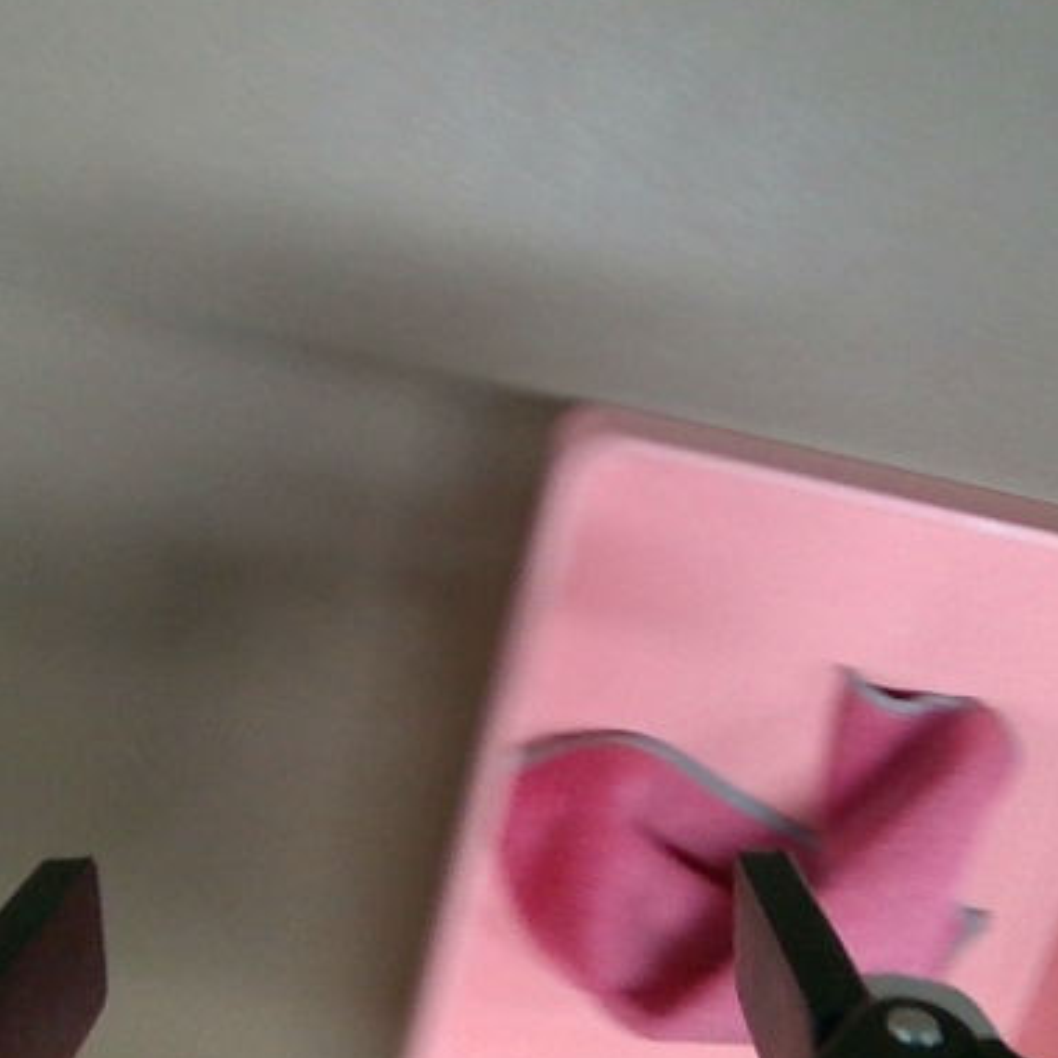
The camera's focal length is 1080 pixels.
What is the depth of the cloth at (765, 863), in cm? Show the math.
Physical span ≈ 16.5 cm
Endpoints: (516, 915), (988, 817)
Span in pixels = sqrt((988 - 516)^2 + (915 - 817)^2) = 482 px
Depth = focal length * physical span / span in pixels = 1080 * 16.5 / 482 = 37.0 cm
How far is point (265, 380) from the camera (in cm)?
34.1
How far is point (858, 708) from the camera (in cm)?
36.9
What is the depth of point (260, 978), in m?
0.40
